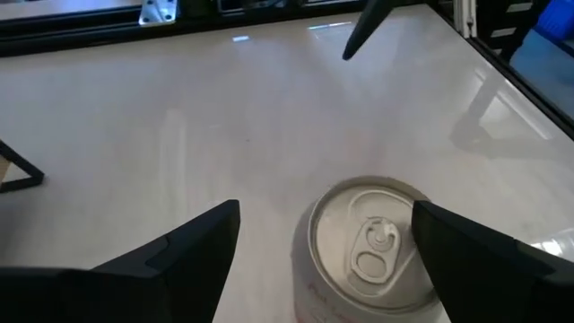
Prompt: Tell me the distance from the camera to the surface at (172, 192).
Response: 25.9 cm

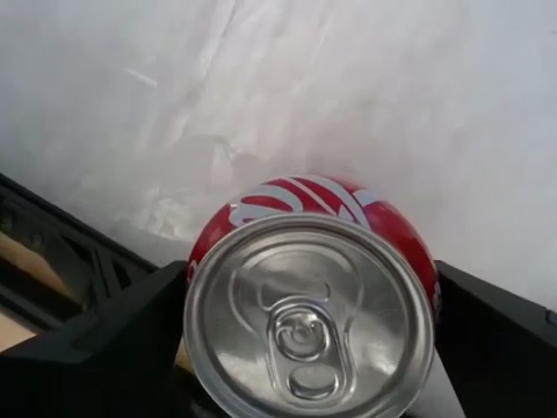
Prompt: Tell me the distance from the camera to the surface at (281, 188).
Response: 8.8 cm

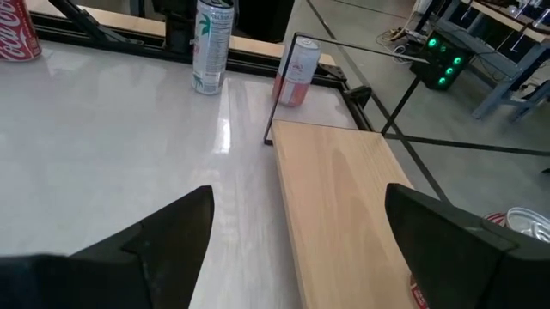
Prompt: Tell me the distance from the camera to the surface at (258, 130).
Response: 47.9 cm

